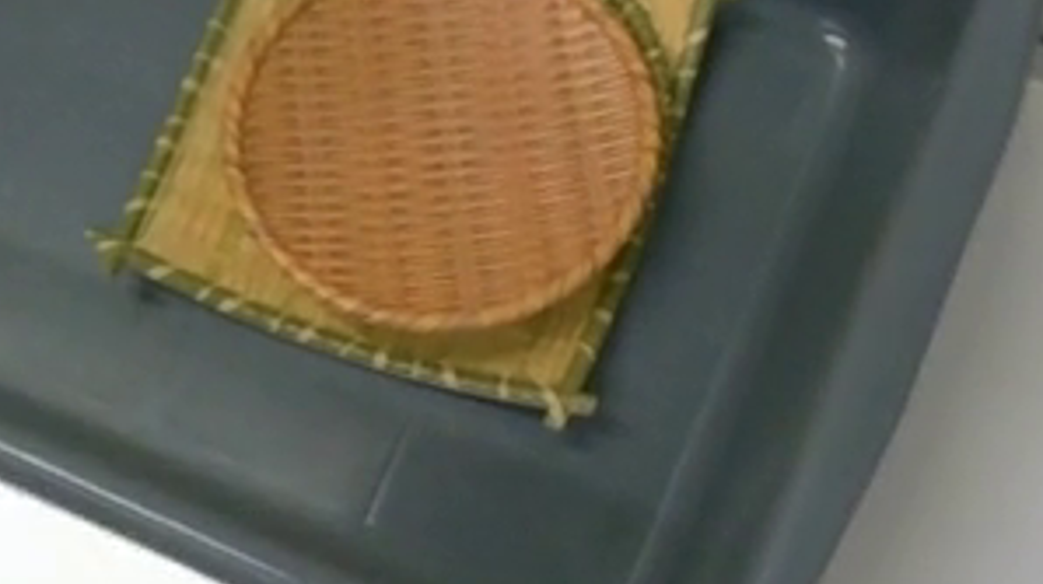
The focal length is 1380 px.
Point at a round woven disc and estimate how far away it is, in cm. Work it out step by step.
Location: (446, 106)
Edges: (284, 262), (607, 4)
Apparent size = √((607 - 284)² + (262 - 4)²) = 413 px
Actual size ≈ 17.5 cm
Depth = focal length × actual size / apparent size = 1380 × 17.5 / 413 = 58.5 cm
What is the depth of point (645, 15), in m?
0.58
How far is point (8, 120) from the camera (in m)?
0.61
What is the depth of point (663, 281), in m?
0.58
